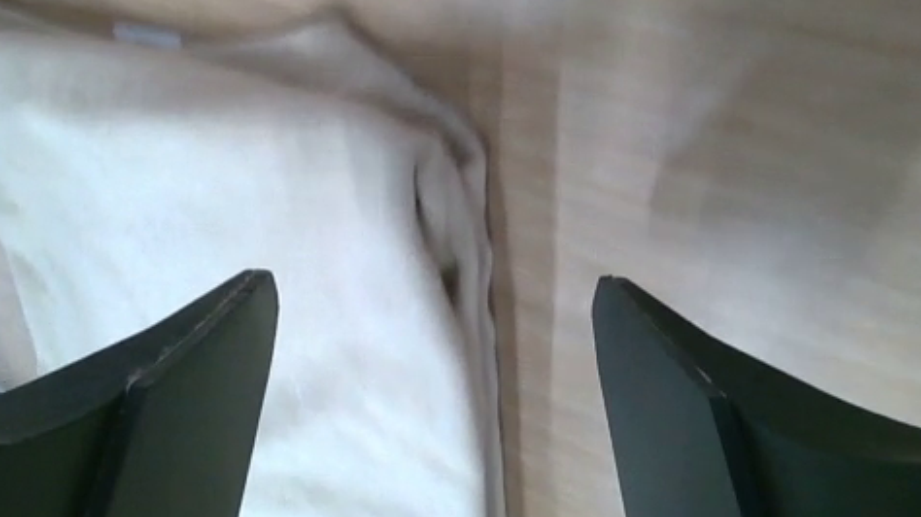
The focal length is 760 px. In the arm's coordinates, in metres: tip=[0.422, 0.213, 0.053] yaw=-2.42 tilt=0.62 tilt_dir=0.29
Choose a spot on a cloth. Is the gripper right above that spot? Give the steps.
Cloth: at (136, 175)
Going straight down, the gripper lands at: (524, 189)
Error right in the picture ≈ -0.108 m
Error up in the picture ≈ -0.021 m
Picture right, in the arm's axes = (cos(yaw), sin(yaw)) = (cos(-2.42), sin(-2.42)) = (-0.751, -0.661)
Picture up, in the arm's axes = (-sin(yaw), cos(yaw)) = (0.661, -0.751)
Move = error right × picture right + error up × picture up = -0.108 × (-0.751, -0.661) + (-0.021) × (0.661, -0.751) = (0.067, 0.087) m
Target = tip + move = (0.422, 0.213) + (0.067, 0.087) = (0.489, 0.300) m
Length of the move = √(0.067² + 0.087²) = 0.110 m
Lined up (within 0.02 m)? 0.110 ≥ 0.02, so no
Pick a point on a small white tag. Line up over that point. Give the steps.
Small white tag: at (150, 35)
Going straight down, the gripper lands at: (524, 189)
Error right in the picture ≈ -0.122 m
Error up in the picture ≈ 0.009 m
Picture right, in the arm's axes = (cos(yaw), sin(yaw)) = (cos(-2.42), sin(-2.42)) = (-0.751, -0.661)
Picture up, in the arm's axes = (-sin(yaw), cos(yaw)) = (0.661, -0.751)
Move = error right × picture right + error up × picture up = -0.122 × (-0.751, -0.661) + 0.009 × (0.661, -0.751) = (0.098, 0.074) m
Target = tip + move = (0.422, 0.213) + (0.098, 0.074) = (0.520, 0.287) m
Length of the move = √(0.098² + 0.074²) = 0.123 m
Lined up before the move (within 0.02 m)? 0.123 ≥ 0.02, so no
